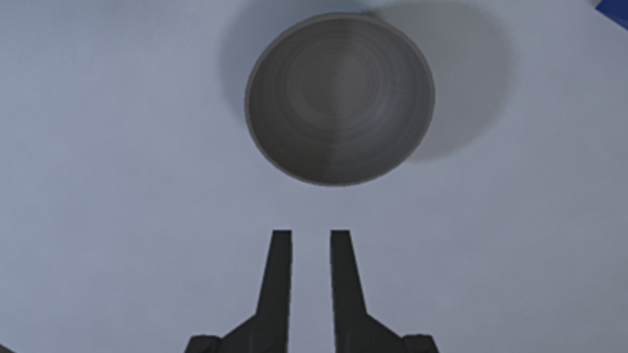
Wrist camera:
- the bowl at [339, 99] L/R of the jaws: right
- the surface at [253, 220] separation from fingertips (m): 0.25
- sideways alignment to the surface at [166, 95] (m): left by 0.11
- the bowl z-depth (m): 0.30
